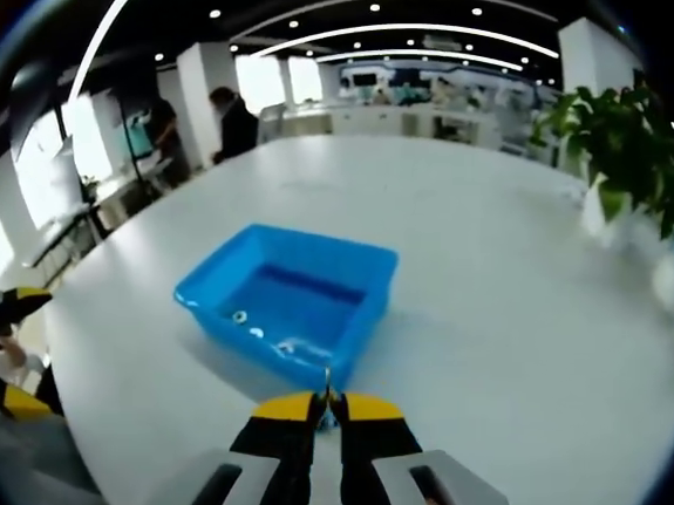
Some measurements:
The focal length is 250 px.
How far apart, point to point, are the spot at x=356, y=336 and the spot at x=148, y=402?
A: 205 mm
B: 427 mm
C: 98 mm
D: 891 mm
A
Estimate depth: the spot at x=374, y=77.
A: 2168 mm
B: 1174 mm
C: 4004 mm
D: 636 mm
C
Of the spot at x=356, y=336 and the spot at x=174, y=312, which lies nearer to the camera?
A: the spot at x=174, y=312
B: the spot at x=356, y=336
B
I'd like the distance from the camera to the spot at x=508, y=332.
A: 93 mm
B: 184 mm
B
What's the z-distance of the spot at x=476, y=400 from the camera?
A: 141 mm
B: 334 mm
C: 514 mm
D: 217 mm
A
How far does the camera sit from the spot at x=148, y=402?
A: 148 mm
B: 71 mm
A
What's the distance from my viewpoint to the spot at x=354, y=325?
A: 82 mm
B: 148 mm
B
